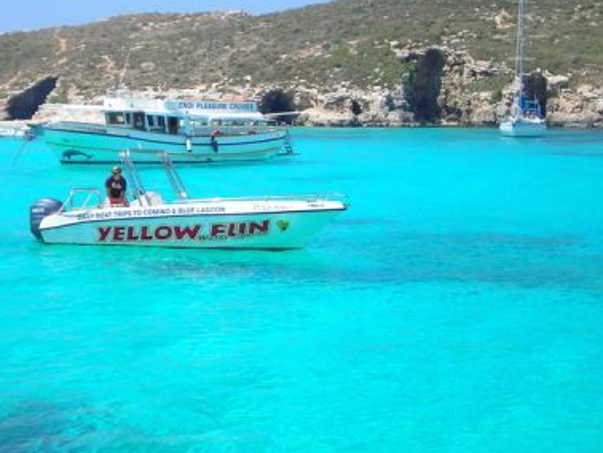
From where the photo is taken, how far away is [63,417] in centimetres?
1088

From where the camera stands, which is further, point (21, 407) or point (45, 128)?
point (45, 128)

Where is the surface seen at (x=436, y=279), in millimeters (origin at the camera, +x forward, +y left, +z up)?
(19059, -2689, -1061)

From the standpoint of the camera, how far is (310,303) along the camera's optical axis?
1699 centimetres

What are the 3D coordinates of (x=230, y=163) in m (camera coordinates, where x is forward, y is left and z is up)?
(51.64, 3.92, 3.47)

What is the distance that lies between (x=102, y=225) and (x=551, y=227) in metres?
12.6

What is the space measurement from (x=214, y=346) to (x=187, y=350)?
422 millimetres

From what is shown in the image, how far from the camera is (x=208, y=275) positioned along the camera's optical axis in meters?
19.4

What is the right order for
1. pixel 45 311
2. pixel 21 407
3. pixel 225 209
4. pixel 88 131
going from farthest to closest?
1. pixel 88 131
2. pixel 225 209
3. pixel 45 311
4. pixel 21 407

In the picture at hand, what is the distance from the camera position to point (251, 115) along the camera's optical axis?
5501 centimetres

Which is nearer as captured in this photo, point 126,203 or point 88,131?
point 126,203

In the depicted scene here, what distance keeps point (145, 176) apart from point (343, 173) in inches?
366

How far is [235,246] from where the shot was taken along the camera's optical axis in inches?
838

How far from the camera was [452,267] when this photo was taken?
804 inches

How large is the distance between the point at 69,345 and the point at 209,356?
2.20 m

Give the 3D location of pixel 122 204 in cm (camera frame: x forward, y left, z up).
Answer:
(2180, 419, 50)

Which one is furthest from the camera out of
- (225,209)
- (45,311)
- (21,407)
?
(225,209)

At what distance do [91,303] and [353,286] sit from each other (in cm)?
504

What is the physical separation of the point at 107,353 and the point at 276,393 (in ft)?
9.83

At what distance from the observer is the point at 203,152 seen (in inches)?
1997

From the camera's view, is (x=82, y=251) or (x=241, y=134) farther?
(x=241, y=134)

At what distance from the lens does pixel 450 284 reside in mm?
18602

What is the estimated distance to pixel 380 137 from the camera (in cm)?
6994
